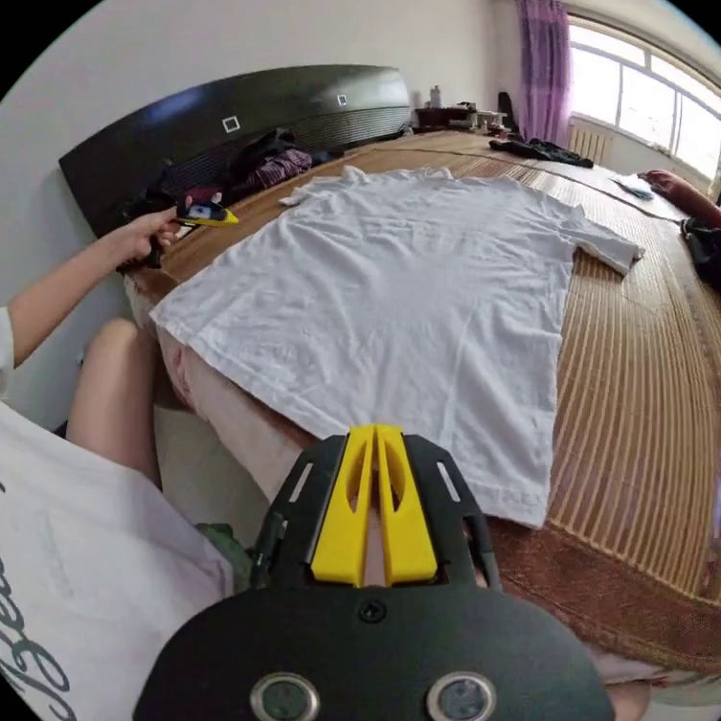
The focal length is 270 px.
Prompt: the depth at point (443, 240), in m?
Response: Approx. 0.475 meters

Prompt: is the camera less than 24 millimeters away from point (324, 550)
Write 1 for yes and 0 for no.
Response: 0

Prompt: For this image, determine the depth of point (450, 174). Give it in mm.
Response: Approx. 730 millimeters

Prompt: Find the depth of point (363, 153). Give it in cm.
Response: Approx. 118.3 centimeters

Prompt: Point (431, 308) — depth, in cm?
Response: Approx. 36.1 centimeters

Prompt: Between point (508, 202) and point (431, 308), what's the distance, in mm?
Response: Approx. 502 millimeters

